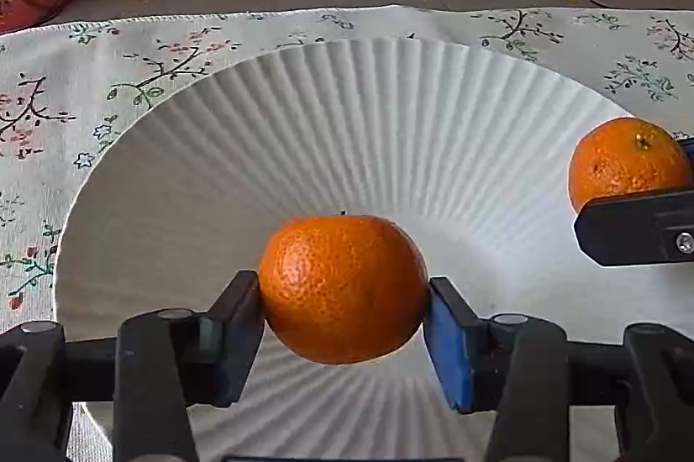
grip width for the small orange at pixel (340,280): 37 millimeters
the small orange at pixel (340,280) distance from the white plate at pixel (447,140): 123 millimeters
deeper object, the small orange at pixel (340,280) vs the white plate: the white plate
